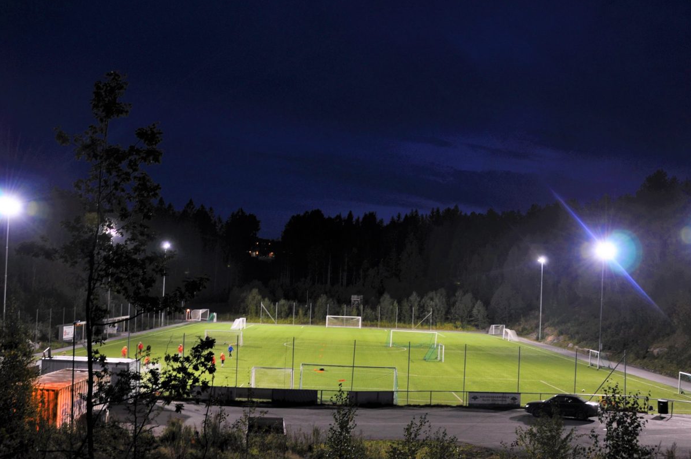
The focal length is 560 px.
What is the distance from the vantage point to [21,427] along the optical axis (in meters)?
10.9

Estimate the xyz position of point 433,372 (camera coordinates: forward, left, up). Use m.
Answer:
(39.47, -6.26, -10.17)

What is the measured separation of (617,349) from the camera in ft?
178

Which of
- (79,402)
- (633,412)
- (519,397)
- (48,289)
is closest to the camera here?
(633,412)

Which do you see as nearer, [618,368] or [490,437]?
[490,437]

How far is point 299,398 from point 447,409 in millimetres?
7358

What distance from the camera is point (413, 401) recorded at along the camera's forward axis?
29.3 meters

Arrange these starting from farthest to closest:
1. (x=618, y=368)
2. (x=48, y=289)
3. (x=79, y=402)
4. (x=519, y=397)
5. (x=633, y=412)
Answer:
(x=48, y=289), (x=618, y=368), (x=519, y=397), (x=79, y=402), (x=633, y=412)

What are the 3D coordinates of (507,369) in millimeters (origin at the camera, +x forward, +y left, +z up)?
(42256, -12256, -10636)

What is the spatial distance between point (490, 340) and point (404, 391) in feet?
133

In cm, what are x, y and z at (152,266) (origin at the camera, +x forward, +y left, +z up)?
(856, 298, -57)

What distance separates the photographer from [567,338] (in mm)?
64299

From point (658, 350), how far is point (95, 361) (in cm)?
5249

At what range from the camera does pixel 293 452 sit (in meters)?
18.3

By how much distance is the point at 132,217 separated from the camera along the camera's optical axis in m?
8.79

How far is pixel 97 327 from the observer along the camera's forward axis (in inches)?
335

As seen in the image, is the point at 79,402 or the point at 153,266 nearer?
the point at 153,266

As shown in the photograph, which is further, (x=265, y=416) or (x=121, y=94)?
(x=265, y=416)

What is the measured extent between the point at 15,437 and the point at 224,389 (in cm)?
1659

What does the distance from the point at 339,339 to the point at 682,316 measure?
1306 inches

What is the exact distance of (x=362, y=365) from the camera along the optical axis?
39.7 metres

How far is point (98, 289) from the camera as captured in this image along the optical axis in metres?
9.22

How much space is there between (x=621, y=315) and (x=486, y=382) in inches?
1405
